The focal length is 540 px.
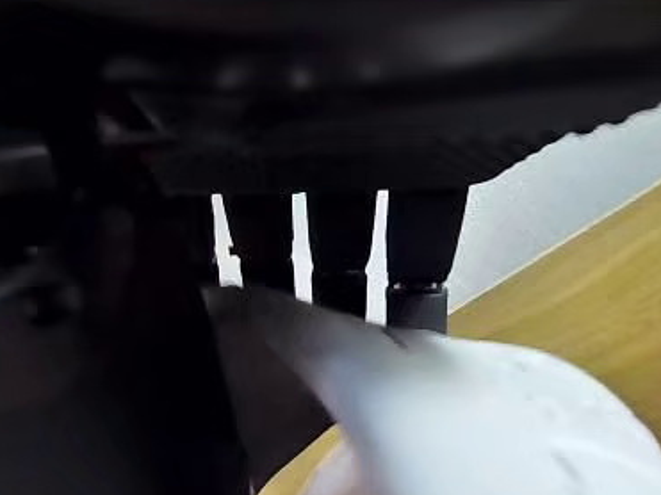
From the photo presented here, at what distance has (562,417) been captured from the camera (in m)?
0.07

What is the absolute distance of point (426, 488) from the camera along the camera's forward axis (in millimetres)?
62

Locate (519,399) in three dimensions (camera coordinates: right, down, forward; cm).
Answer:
(2.6, 2.1, 7.5)

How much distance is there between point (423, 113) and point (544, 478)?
1.80 inches

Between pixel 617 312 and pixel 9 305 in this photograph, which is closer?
pixel 9 305

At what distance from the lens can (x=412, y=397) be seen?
0.235 ft

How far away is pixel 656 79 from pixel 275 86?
0.118 feet

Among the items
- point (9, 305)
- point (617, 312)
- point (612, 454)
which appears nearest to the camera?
point (9, 305)

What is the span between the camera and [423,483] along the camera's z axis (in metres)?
0.06

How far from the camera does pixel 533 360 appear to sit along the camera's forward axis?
0.291 feet

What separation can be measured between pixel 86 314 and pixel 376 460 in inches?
1.60

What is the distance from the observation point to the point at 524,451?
0.07 metres

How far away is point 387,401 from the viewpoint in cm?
7.1

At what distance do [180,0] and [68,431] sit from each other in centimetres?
3.8

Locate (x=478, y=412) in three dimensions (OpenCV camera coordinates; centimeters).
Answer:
(2.0, 2.2, 7.2)

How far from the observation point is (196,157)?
6.6 cm

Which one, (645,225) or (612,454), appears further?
(645,225)

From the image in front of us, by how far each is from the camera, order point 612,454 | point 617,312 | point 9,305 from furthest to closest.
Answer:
point 617,312 > point 612,454 > point 9,305

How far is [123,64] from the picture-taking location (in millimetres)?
48

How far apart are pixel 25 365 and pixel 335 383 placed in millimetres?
43

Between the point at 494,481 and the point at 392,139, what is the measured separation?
1.66 inches

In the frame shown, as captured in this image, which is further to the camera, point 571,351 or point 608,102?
point 571,351

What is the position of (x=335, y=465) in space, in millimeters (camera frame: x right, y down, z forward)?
(1, 43, 100)
